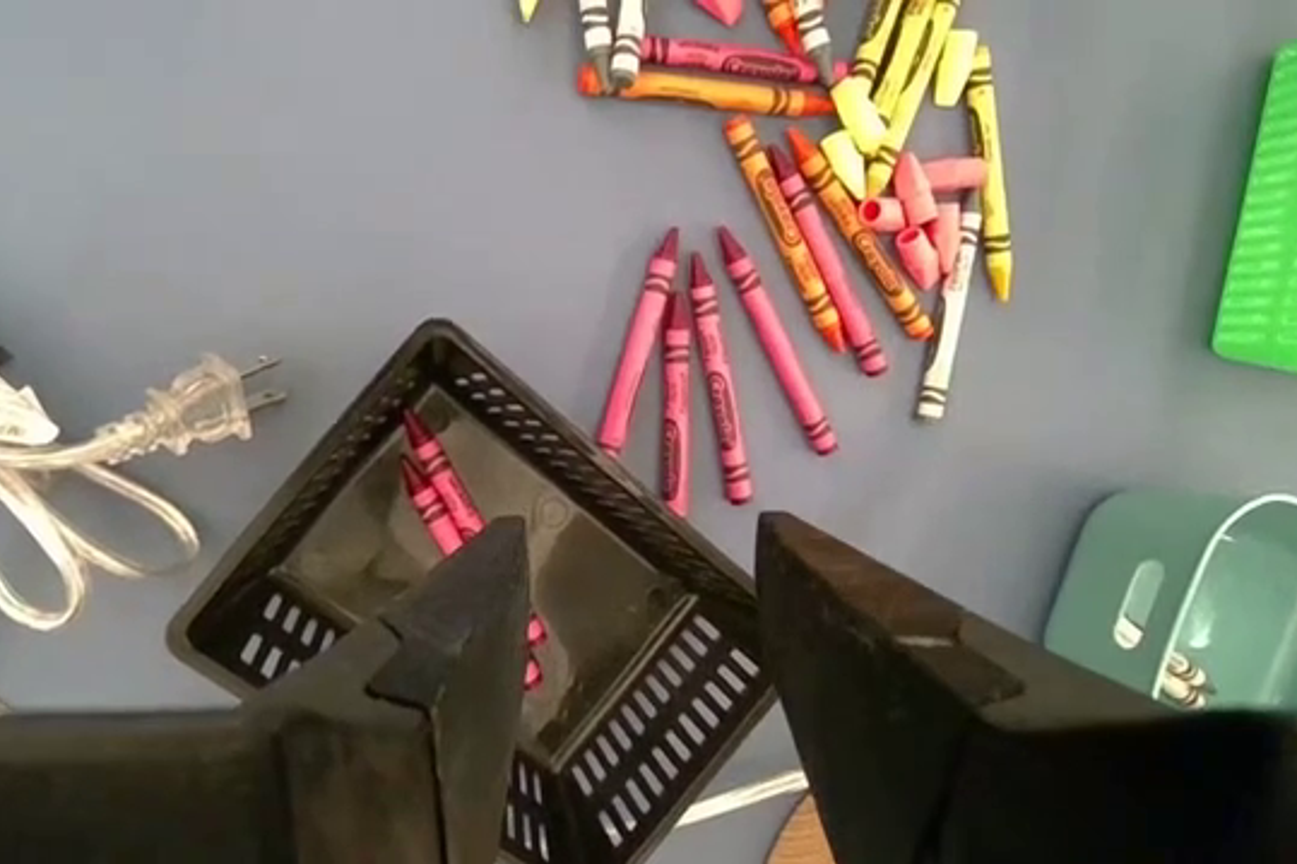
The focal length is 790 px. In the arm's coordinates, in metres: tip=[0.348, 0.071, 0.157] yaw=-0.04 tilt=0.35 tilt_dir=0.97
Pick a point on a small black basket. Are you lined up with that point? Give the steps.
Small black basket: at (650, 699)
Spot straight below the gripper: (505, 453)
Offset right in the image ≈ 0.048 m
Offset up in the image ≈ -0.085 m
Image right, in the arm's axes = (cos(yaw), sin(yaw)) = (cos(-0.04), sin(-0.04)) = (0.999, -0.040)
Image up, in the arm's axes = (-sin(yaw), cos(yaw)) = (0.040, 0.999)
Move = offset right × image right + offset up × image up = 0.048 × (0.999, -0.040) + (-0.085) × (0.040, 0.999) = (0.045, -0.087) m
Target = tip + move = (0.348, 0.071) + (0.045, -0.087) = (0.393, -0.016) m
Distance to move = √(0.045² + (-0.087)²) = 0.098 m
Lined up (within 0.02 m)? 0.098 ≥ 0.02, so no
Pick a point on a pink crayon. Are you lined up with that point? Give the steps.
Pink crayon: at (812, 417)
Spot straight below the gripper: (505, 453)
Offset right in the image ≈ 0.112 m
Offset up in the image ≈ 0.011 m
Image right, in the arm's axes = (cos(yaw), sin(yaw)) = (cos(-0.04), sin(-0.04)) = (0.999, -0.040)
Image up, in the arm's axes = (-sin(yaw), cos(yaw)) = (0.040, 0.999)
Move = offset right × image right + offset up × image up = 0.112 × (0.999, -0.040) + 0.011 × (0.040, 0.999) = (0.112, 0.007) m
Target = tip + move = (0.348, 0.071) + (0.112, 0.007) = (0.460, 0.078) m
Distance to move = √(0.112² + 0.007²) = 0.112 m
Lined up (within 0.02 m)? 0.112 ≥ 0.02, so no
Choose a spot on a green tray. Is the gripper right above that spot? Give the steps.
Green tray: at (1276, 323)
Spot straight below the gripper: (505, 453)
Offset right in the image ≈ 0.294 m
Offset up in the image ≈ 0.048 m
Image right, in the arm's axes = (cos(yaw), sin(yaw)) = (cos(-0.04), sin(-0.04)) = (0.999, -0.040)
Image up, in the arm's axes = (-sin(yaw), cos(yaw)) = (0.040, 0.999)
Move = offset right × image right + offset up × image up = 0.294 × (0.999, -0.040) + 0.048 × (0.040, 0.999) = (0.296, 0.036) m
Target = tip + move = (0.348, 0.071) + (0.296, 0.036) = (0.644, 0.107) m
Distance to move = √(0.296² + 0.036²) = 0.298 m
Lined up (within 0.02 m)? 0.298 ≥ 0.02, so no
